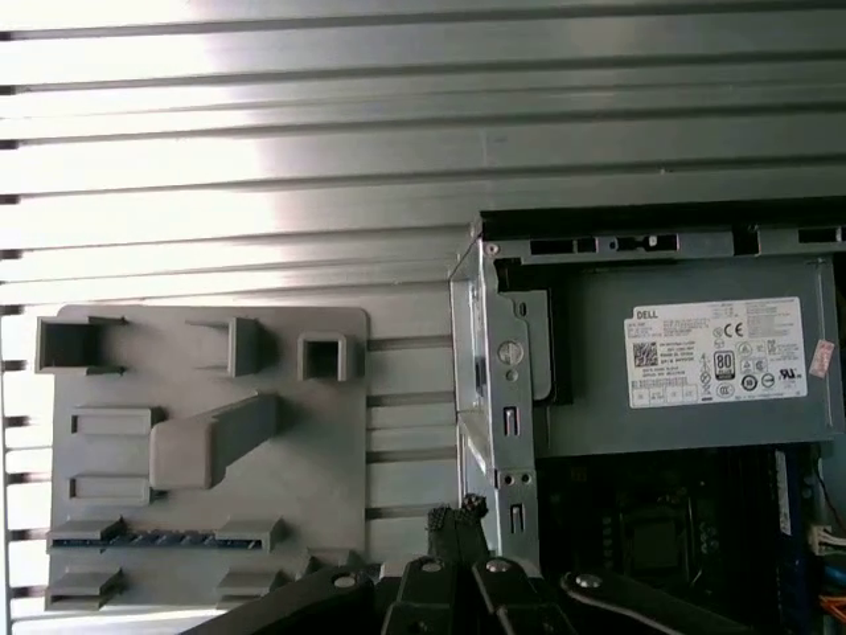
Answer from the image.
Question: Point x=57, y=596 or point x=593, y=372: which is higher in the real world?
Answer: point x=593, y=372

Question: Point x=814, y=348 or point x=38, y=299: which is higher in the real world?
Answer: point x=814, y=348

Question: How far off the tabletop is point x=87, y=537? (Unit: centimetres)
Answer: about 2.7 cm

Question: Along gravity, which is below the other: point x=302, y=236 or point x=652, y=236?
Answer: point x=302, y=236

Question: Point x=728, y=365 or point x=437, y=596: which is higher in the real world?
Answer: point x=437, y=596

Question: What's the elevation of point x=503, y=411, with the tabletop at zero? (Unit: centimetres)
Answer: about 16.6 cm

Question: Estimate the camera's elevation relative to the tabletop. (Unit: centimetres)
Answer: about 37.1 cm

